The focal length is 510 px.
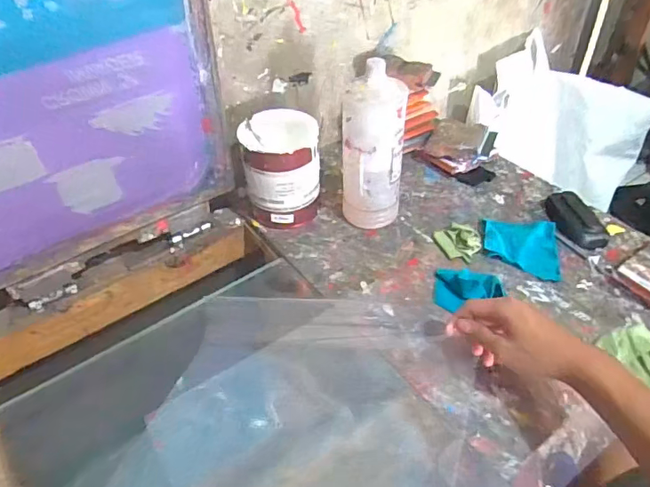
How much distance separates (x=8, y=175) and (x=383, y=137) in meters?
0.43

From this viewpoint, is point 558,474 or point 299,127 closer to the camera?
point 558,474

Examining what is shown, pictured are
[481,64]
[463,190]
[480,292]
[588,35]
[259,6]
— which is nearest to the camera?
[480,292]

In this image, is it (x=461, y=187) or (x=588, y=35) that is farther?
(x=588, y=35)

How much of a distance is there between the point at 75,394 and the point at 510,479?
1.798ft

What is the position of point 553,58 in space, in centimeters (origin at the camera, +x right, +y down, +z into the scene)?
(51.8, -42.0, 114.8)

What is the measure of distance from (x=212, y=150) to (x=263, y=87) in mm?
155

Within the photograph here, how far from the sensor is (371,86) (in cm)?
61.2

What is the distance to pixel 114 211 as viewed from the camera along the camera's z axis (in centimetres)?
64.0

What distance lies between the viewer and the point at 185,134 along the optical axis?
0.63 meters

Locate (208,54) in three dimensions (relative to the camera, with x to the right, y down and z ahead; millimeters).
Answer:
(-133, -217, 581)

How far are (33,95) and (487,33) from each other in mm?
818

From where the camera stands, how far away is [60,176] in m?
0.57

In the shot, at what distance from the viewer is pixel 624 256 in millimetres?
678

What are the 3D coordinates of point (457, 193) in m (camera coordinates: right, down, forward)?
(0.209, -0.079, 0.799)

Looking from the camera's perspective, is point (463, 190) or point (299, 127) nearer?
point (299, 127)

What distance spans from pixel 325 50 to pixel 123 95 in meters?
0.35

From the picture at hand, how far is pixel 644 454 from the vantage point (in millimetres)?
404

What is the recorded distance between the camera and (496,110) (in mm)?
971

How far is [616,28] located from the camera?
188.4 cm

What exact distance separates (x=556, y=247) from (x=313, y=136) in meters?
0.37

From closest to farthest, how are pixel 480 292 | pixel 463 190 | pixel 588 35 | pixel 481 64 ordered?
pixel 480 292, pixel 463 190, pixel 481 64, pixel 588 35

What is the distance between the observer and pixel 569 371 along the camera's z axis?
0.46 meters
